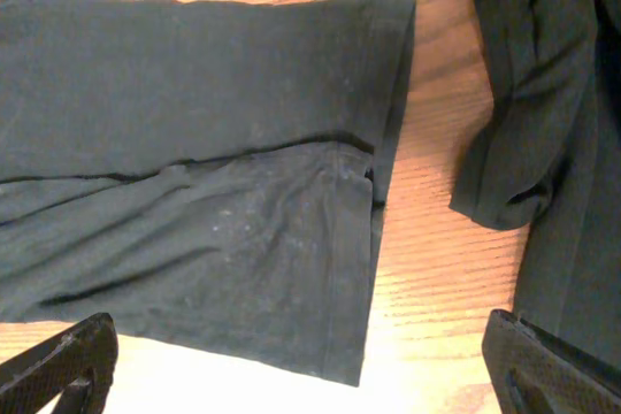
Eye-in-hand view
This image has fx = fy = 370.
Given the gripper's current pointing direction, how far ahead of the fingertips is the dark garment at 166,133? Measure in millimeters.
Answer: 193
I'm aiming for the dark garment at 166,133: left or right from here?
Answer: left
